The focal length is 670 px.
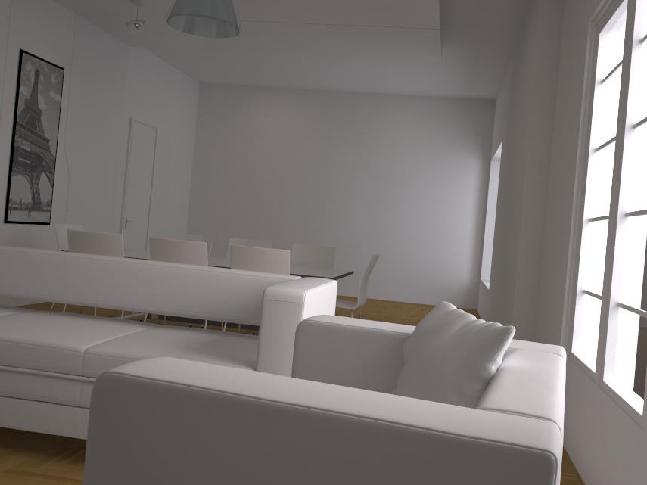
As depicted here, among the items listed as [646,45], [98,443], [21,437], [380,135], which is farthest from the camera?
[380,135]

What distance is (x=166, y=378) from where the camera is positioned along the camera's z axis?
1.14 metres

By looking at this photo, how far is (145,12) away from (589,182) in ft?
18.1

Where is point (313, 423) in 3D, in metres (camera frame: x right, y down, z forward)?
(-0.01, 0.28, 1.03)

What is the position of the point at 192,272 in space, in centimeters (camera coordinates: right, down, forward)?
(-68, 15, 350)

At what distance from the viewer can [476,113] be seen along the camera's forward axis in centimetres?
1109

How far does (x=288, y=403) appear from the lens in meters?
1.06

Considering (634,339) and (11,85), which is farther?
(11,85)

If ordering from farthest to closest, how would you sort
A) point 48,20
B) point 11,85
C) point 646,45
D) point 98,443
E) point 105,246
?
point 48,20 → point 11,85 → point 105,246 → point 646,45 → point 98,443

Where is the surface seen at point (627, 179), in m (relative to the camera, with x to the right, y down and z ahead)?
(1.39, -0.29, 3.02)

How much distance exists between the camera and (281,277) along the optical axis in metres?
3.43

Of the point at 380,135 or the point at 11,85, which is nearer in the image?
the point at 11,85

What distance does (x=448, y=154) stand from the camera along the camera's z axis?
1118cm

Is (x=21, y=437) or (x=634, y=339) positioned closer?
(x=634, y=339)

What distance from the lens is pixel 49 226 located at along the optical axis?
25.2 ft

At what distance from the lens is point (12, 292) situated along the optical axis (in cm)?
365

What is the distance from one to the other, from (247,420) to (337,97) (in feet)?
35.5

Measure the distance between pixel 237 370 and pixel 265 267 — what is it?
3917 millimetres

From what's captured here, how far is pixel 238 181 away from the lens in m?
11.9

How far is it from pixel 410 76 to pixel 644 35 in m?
7.10

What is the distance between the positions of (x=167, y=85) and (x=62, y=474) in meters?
8.71

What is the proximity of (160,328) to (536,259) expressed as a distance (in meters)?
3.20

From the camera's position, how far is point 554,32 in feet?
17.6
